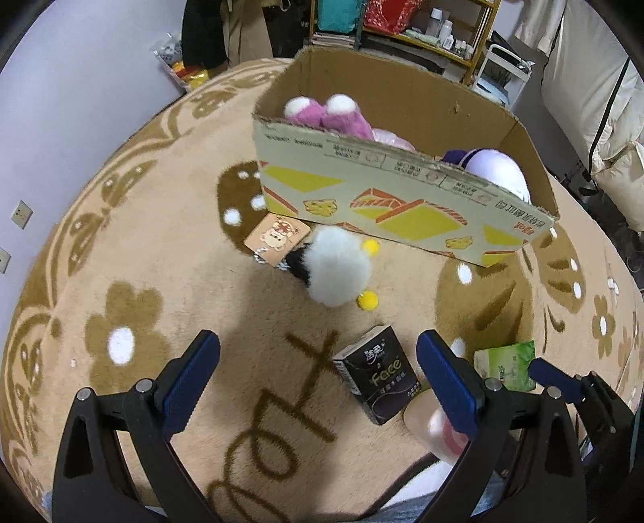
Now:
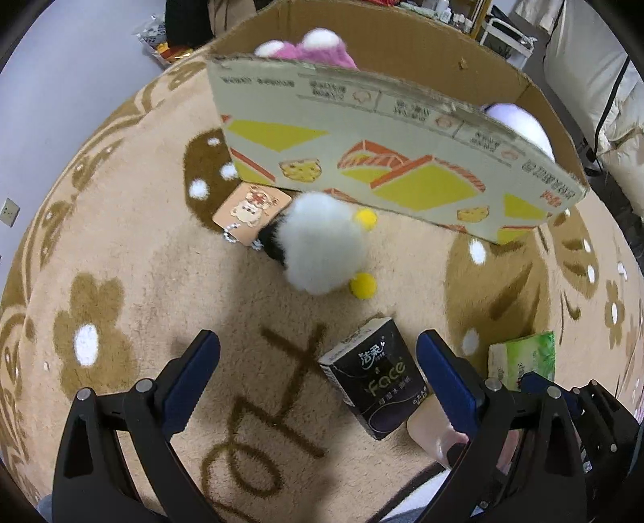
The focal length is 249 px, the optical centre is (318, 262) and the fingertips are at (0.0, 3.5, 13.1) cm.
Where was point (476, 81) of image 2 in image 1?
[469, 122]
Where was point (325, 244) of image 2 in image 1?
[340, 268]
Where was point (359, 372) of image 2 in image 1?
[364, 366]
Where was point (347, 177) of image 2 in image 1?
[357, 214]
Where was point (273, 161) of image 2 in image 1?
[299, 199]
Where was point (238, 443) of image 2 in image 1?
[261, 430]
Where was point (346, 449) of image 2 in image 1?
[353, 436]
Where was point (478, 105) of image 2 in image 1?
[464, 154]
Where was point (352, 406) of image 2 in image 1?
[359, 394]
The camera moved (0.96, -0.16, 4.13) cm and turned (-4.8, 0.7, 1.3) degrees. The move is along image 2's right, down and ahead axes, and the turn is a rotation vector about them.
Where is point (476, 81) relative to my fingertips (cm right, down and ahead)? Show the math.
In image 1: (469, 122)
Lens distortion: too large to triangulate
Depth ≈ 15.5 cm
Right of the camera ≈ 15.4 cm
Down from the camera ≈ -17.6 cm
From the fingertips = (right, down, depth) − fingertips = (15.4, -17.6, 15.5) − (0.0, 3.5, 13.1) = (15.4, -21.1, 2.4) cm
Would the fingertips close on that exact spot? no
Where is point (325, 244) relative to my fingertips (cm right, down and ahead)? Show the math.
In image 1: (340, 268)
Lens distortion: small
With the camera's turn undone = (340, 268) rotated by (4.8, -0.7, -1.3) degrees = (337, 247)
Shift in x = 337 − 325 = 12 px
Pixels from centre = 337 − 318 = 19 px
Depth = (focal length × move right − pixels from centre × move ahead) ÷ shift = (249 × 0.96 − 19 × 4.13) ÷ 12 = (239.04 − 78.47) ÷ 12 = 160.57 ÷ 12 = 13.4 cm
Right of the camera = (x − centre x) × depth ÷ focal length = (325 − 318) × 13.4 ÷ 249 = 0.4 cm
Down from the camera = (y − centre y) × depth ÷ focal length = (244 − 262) × 13.4 ÷ 249 = -1.0 cm
From the fingertips = (right, down, depth) − fingertips = (0.4, -1.0, 13.4) − (0.0, 3.5, 13.1) = (0.4, -4.5, 0.3) cm
Would the fingertips close on that exact spot? no
